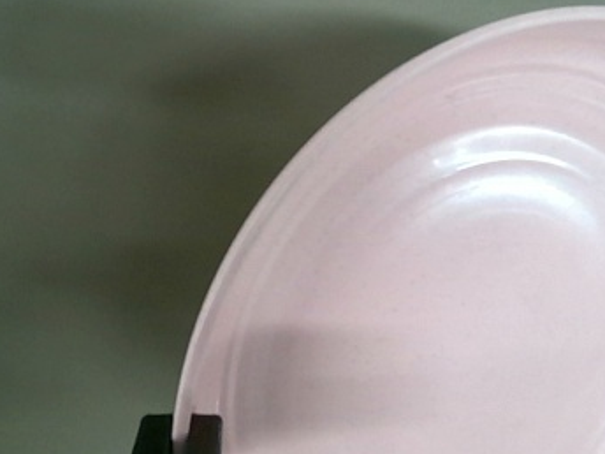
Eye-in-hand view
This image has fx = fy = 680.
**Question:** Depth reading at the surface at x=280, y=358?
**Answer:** 17.9 centimetres.

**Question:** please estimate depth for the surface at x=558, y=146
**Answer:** 19.1 centimetres.

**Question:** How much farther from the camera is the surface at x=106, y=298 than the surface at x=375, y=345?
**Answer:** 10.3 centimetres.

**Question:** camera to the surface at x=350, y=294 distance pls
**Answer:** 18.3 centimetres.

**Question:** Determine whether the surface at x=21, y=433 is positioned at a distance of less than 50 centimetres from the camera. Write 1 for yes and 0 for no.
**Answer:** 1

